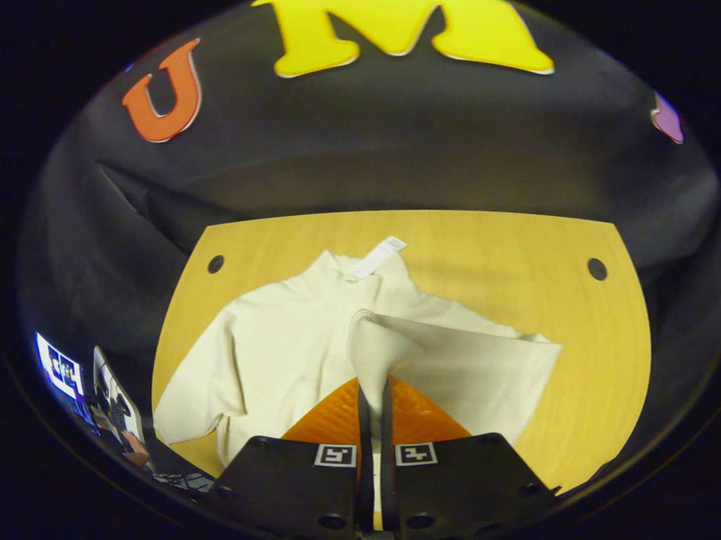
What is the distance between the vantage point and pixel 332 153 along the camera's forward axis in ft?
1.194

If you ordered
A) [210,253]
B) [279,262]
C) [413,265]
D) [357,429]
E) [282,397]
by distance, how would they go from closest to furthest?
[357,429] < [282,397] < [413,265] < [279,262] < [210,253]

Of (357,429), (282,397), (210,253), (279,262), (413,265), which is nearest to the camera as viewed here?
(357,429)

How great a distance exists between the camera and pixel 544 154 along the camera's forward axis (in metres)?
0.257

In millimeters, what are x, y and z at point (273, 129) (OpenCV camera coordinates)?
(-148, -265, 318)

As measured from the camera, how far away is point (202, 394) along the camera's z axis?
34.8 centimetres

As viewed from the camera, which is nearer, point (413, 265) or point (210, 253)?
point (413, 265)

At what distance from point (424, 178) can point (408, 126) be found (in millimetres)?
125

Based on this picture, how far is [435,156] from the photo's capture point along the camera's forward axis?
33.5 centimetres

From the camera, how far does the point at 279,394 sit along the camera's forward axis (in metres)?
0.323

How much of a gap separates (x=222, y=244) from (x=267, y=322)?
335 mm

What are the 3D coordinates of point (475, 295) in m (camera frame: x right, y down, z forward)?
(0.182, 0.045, 0.351)

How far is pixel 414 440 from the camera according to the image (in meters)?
0.068

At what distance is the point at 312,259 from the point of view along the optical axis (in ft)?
1.540

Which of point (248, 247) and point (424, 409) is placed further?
point (248, 247)

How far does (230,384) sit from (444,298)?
15.90 inches

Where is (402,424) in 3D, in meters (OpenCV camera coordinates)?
(0.017, 0.074, 0.081)

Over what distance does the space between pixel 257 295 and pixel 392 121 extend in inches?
16.32

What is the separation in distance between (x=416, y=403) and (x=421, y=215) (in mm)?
433

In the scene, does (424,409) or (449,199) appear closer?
(424,409)

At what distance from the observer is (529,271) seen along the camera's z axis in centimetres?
34.6

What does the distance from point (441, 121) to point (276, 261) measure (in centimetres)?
42.7

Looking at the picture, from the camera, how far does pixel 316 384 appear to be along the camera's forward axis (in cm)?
31.7
